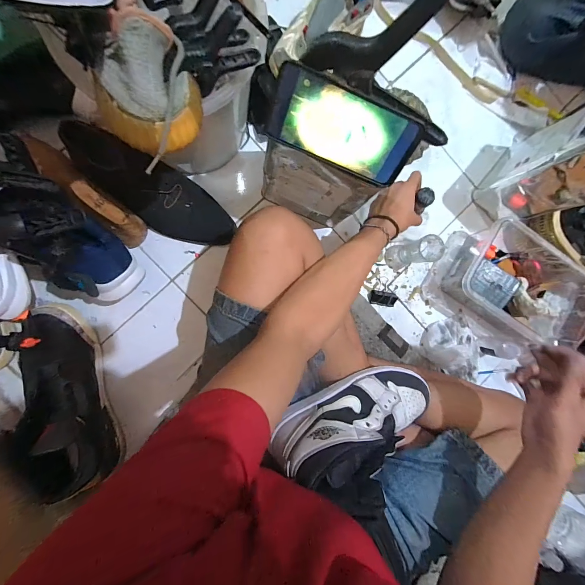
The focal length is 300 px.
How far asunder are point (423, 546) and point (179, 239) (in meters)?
0.63

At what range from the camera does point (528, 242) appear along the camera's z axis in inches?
25.66

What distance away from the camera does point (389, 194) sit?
1.707ft

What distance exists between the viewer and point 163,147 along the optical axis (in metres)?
0.31

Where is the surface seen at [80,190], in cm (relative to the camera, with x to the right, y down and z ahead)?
(-32.6, -15.7, 46.4)

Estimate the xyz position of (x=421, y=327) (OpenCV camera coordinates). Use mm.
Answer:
(271, 75, 636)

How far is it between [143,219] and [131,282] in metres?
0.13

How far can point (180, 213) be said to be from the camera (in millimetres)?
546

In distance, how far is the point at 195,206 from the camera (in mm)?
548

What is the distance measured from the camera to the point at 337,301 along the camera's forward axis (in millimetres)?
372

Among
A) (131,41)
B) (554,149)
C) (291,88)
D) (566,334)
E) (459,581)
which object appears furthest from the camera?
(566,334)

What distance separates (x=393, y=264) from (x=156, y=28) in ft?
1.71

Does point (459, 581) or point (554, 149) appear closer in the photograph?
point (459, 581)

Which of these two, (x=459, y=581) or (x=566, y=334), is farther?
(x=566, y=334)

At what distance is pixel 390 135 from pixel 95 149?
453 mm

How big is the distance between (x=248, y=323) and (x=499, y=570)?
0.46m

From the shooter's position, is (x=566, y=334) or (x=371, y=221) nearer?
(x=371, y=221)

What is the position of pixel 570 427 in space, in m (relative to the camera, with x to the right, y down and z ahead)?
(0.339, 0.164, 0.368)

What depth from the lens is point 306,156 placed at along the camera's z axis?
37.6cm

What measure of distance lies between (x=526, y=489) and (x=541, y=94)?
802 mm

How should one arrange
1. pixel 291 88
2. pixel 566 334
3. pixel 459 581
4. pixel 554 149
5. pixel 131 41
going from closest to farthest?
pixel 131 41 < pixel 291 88 < pixel 459 581 < pixel 554 149 < pixel 566 334

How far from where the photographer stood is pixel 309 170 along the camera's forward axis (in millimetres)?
420

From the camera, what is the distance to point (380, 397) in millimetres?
439
